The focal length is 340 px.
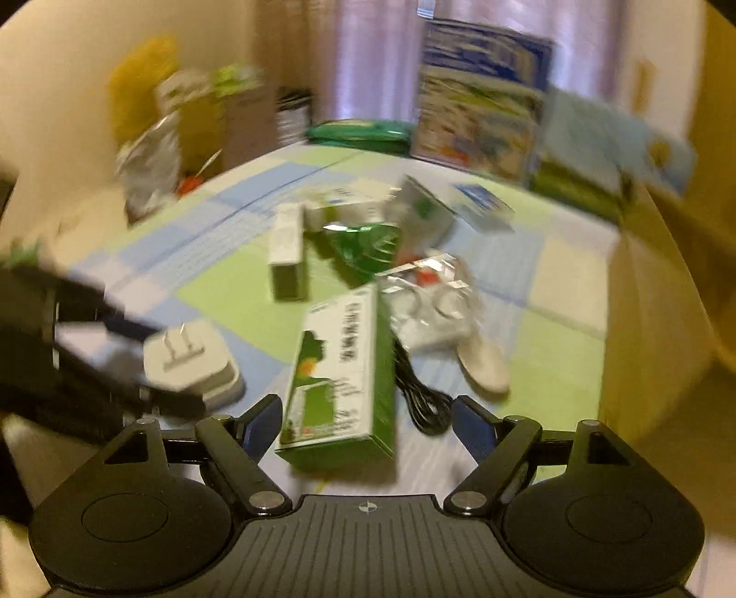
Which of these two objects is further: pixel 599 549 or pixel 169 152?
pixel 169 152

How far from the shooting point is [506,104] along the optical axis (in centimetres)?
44.7

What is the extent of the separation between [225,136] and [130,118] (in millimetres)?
576

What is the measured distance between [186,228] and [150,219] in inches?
3.38

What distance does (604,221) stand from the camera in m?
0.469

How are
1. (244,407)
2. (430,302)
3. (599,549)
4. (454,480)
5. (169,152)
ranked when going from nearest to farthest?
(599,549) < (454,480) < (244,407) < (430,302) < (169,152)

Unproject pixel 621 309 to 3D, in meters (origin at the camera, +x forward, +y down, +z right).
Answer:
(0.262, -0.008, 0.241)

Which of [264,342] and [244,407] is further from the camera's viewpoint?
[264,342]

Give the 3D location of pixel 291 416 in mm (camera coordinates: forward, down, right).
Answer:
(174, 52, -39)

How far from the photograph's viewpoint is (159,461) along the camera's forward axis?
0.063 m

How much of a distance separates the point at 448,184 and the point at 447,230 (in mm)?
177

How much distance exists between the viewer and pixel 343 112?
147.5 centimetres

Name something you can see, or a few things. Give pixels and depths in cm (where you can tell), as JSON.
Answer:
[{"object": "charger", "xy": [188, 363], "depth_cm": 19.8}, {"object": "black cable", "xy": [418, 395]}]

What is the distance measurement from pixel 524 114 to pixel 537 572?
1.943ft

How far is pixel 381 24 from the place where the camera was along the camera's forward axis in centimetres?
112.0

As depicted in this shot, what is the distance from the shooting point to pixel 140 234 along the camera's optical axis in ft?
1.232

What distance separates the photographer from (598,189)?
1.464 ft

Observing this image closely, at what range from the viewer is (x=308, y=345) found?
21.0 centimetres
